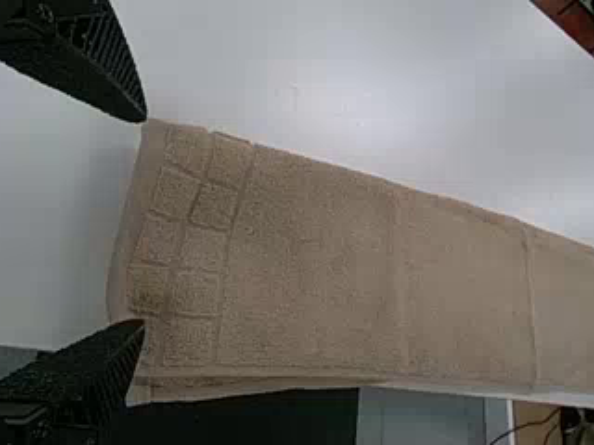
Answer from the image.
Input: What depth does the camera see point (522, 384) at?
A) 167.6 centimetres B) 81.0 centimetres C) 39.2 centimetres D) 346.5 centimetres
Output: C)
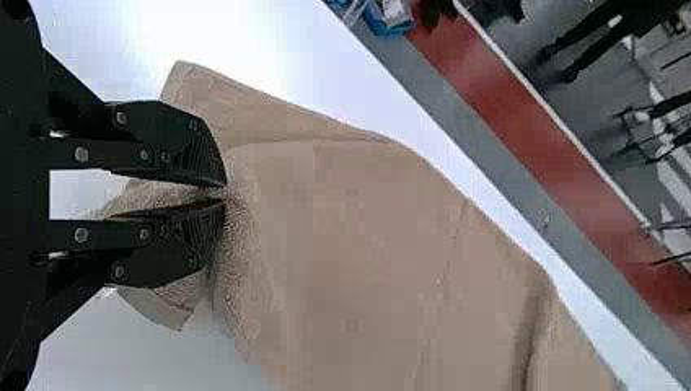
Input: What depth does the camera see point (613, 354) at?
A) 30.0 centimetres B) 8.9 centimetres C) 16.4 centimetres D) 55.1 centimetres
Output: D)
